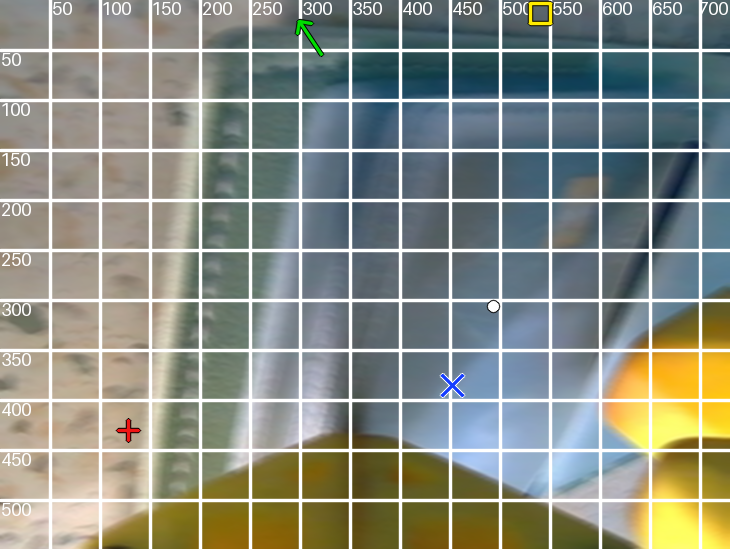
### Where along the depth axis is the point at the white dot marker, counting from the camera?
9.7 cm

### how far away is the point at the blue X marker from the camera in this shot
10.2 cm

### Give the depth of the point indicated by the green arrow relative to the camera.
7.0 cm

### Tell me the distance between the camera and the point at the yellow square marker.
8.9 cm

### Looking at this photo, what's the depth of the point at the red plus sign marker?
8.9 cm

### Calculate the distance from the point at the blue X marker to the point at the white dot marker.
1.3 cm

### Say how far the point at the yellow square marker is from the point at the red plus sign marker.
7.4 cm

